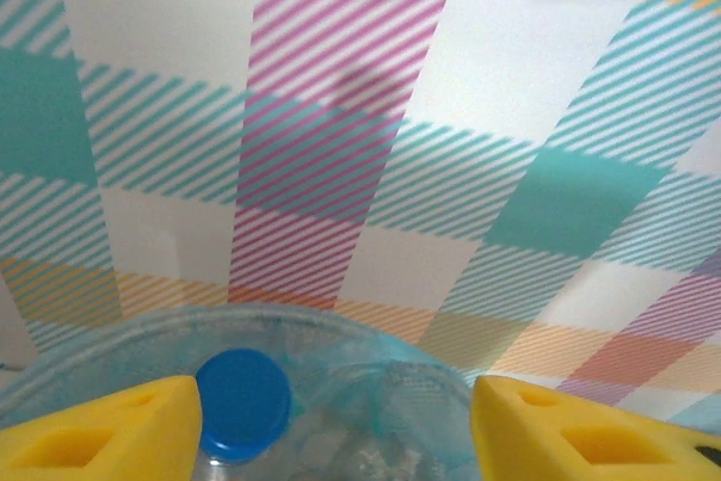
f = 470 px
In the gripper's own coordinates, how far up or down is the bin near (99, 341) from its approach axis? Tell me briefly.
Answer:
You'd move 5.9 centimeters down.
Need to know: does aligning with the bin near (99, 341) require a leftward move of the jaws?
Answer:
yep
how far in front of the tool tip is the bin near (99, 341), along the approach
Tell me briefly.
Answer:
Estimated 8.7 centimeters.
